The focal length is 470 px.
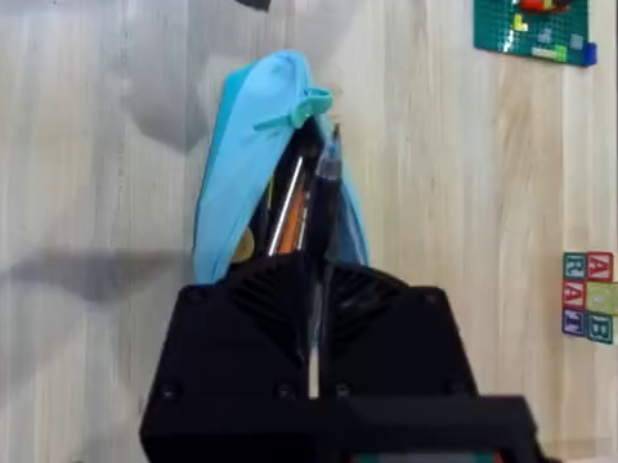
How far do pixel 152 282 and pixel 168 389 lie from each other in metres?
0.26

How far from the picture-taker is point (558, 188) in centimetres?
52.4

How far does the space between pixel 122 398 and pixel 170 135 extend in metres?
0.21

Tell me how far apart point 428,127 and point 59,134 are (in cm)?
32.4

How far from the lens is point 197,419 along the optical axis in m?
0.11

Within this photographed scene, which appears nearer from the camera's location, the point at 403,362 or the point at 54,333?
the point at 403,362

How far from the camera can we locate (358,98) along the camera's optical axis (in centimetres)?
43.5

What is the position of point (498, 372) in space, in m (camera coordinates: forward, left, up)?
(0.489, -0.196, -0.146)

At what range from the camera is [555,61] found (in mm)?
521

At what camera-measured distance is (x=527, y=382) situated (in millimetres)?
504

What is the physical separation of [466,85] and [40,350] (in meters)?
0.45

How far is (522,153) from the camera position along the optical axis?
506mm

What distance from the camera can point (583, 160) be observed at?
1.770 ft

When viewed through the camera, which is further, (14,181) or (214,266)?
(14,181)

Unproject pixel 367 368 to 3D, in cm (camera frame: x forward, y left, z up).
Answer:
(13.1, -1.6, -3.8)

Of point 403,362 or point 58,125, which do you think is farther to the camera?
point 58,125

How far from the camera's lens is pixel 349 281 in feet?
0.55

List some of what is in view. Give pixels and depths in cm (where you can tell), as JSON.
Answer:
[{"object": "slim pen", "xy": [323, 167]}, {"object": "bag", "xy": [237, 167], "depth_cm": 32.3}]
